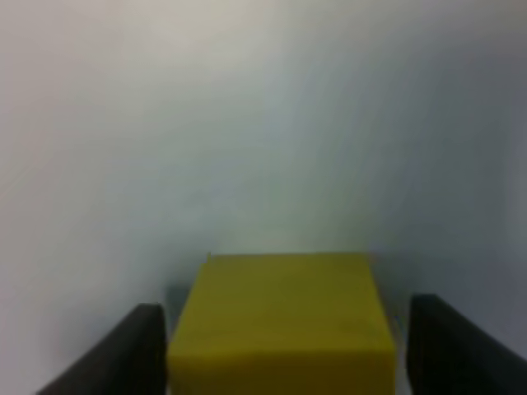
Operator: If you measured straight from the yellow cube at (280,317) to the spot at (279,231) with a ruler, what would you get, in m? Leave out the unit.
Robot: 0.024
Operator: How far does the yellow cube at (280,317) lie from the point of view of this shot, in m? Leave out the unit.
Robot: 0.101
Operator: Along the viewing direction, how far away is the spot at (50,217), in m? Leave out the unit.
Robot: 0.121
